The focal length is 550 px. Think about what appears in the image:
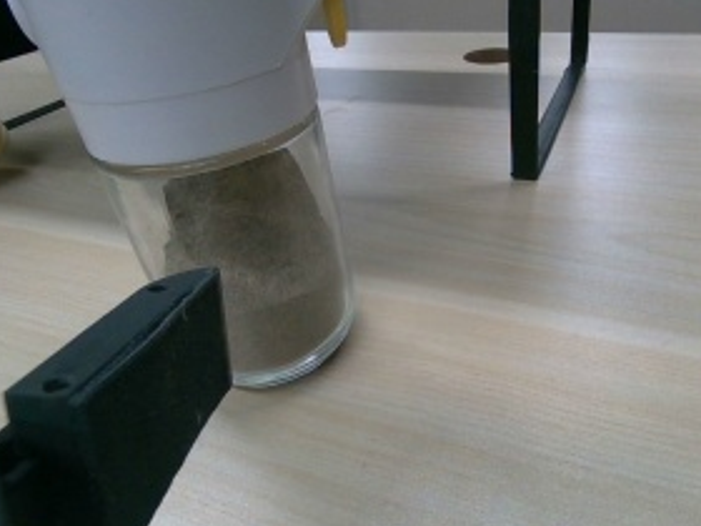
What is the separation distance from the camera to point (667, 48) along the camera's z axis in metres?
0.381

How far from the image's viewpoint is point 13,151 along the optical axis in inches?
14.79

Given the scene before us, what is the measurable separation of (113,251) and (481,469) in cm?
19.0

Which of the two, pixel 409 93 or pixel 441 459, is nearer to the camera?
pixel 441 459

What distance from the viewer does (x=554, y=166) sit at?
0.852ft

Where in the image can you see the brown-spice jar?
[226,204]

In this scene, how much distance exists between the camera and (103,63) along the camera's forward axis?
0.380ft

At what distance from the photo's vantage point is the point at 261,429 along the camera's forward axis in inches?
6.28

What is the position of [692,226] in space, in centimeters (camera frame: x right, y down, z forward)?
(13.7, -1.5, 20.3)

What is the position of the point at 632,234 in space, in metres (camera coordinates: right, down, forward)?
(0.113, -0.011, 0.205)

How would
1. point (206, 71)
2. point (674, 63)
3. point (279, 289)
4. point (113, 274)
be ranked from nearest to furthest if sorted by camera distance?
point (206, 71) → point (279, 289) → point (113, 274) → point (674, 63)

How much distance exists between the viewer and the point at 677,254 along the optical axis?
19.2 centimetres

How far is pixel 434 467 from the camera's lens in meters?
0.140

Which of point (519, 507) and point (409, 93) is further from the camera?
point (409, 93)

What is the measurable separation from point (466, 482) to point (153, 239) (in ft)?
0.325

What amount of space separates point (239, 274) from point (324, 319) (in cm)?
3.2

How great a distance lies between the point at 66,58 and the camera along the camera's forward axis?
118 mm
